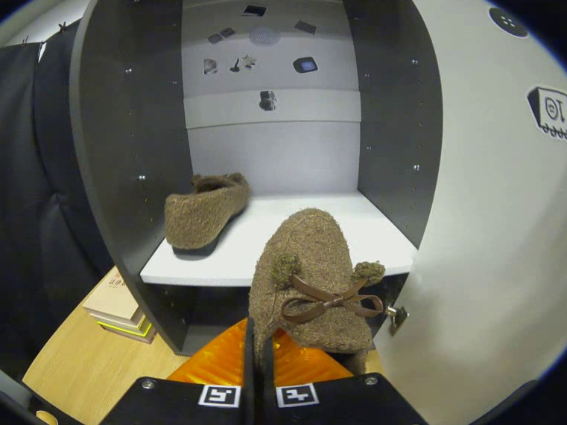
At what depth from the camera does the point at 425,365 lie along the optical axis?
18.6 cm

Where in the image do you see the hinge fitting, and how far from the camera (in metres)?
(396, 317), 0.281 metres

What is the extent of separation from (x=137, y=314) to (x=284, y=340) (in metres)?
0.432

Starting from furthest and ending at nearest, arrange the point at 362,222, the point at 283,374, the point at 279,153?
the point at 279,153, the point at 362,222, the point at 283,374

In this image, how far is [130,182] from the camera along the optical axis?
246 mm

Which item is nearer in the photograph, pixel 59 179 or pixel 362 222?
pixel 362 222

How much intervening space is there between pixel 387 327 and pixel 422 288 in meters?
0.114

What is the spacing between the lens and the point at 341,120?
44.7 centimetres

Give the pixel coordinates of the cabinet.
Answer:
[122,129]

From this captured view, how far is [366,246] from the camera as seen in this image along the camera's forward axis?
0.972ft

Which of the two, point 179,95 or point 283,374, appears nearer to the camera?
point 283,374

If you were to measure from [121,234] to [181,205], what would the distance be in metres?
0.079

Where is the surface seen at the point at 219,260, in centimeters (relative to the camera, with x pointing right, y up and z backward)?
(-7.4, -6.4, -27.2)

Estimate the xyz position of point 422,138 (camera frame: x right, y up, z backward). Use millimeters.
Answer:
(173, 105, -252)

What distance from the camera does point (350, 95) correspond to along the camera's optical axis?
16.72 inches

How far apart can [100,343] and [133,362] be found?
4.74 inches

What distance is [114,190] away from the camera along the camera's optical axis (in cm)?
21.6

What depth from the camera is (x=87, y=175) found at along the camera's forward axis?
17.5 cm

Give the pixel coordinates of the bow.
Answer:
(328, 301)

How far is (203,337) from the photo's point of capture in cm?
33.0

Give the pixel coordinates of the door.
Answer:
[504,225]

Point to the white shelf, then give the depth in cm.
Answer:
[243, 248], 29.6 cm
